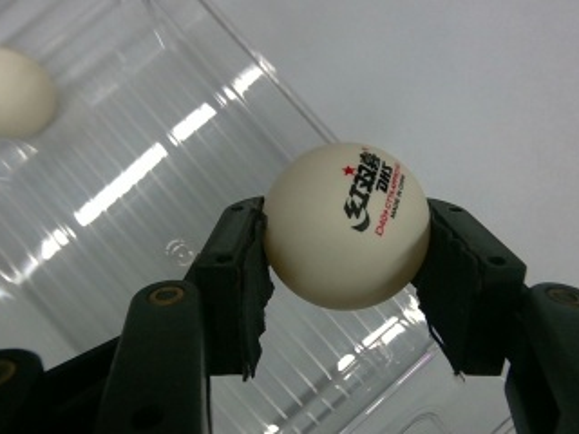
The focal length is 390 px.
(1) Guess how far pixel column 257, row 391 is from the lens. Report lengths in m.
Solution: 0.20 metres
(2) What depth would a depth sensor at the camera report for pixel column 94, row 207? Report lengths in m.
Solution: 0.21 metres
(3) If I drew a straight line from pixel column 210, row 24 to pixel column 257, row 391, how long would it be? Report lengths in m.
Solution: 0.19 metres
